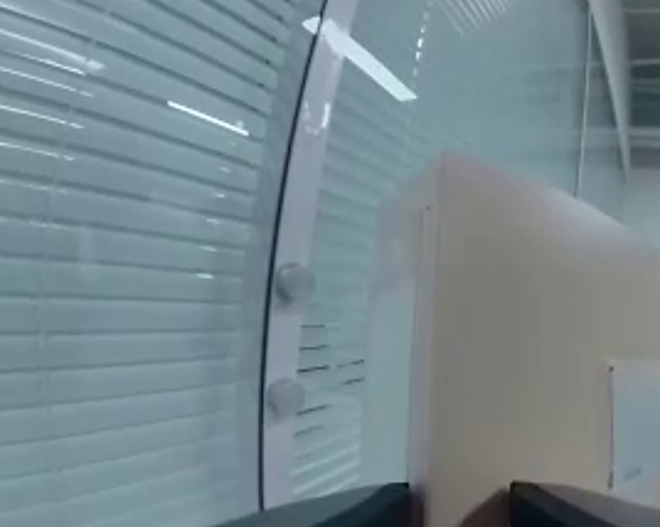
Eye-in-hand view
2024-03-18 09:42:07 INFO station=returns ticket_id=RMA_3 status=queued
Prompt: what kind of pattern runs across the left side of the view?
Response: it has rows of horizontal slats, like window blinds.

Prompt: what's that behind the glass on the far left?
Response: white window blinds

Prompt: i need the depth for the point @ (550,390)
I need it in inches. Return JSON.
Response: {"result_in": 4.0}

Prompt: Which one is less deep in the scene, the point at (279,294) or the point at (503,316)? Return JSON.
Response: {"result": "point at (503,316)"}

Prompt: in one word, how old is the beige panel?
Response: unknown

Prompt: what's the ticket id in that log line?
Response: the ticket id is RMA_3.

